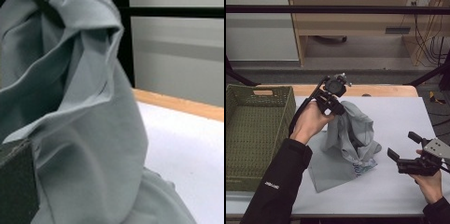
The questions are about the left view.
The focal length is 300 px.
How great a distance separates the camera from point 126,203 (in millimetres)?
227

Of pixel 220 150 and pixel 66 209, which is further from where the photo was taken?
pixel 220 150

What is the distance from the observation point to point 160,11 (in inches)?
52.96

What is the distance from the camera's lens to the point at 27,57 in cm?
23.8

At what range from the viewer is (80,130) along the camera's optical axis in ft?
0.682

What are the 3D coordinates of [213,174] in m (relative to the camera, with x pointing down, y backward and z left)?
(0.075, -0.347, -0.122)

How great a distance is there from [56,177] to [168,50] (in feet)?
5.131

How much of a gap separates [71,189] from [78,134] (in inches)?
1.48

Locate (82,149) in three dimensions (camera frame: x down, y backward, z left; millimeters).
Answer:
(25, -206, 19)

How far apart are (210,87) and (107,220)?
1.473 m

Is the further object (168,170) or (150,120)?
(150,120)

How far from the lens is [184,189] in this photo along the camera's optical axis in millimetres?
331

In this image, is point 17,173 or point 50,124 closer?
point 17,173

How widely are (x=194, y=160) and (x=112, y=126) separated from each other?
0.643 ft

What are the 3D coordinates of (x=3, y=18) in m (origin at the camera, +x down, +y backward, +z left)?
(-0.068, -0.240, 0.078)

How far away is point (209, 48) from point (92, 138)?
1.420m

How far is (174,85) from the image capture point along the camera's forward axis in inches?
68.42

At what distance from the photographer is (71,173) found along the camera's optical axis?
0.205 metres

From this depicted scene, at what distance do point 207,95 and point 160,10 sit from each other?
535mm

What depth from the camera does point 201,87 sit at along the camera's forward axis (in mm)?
1613

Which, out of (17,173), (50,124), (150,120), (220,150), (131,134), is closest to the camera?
(17,173)

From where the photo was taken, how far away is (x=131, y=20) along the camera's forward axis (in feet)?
5.856

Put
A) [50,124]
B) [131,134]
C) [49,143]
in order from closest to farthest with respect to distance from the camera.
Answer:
[50,124], [49,143], [131,134]
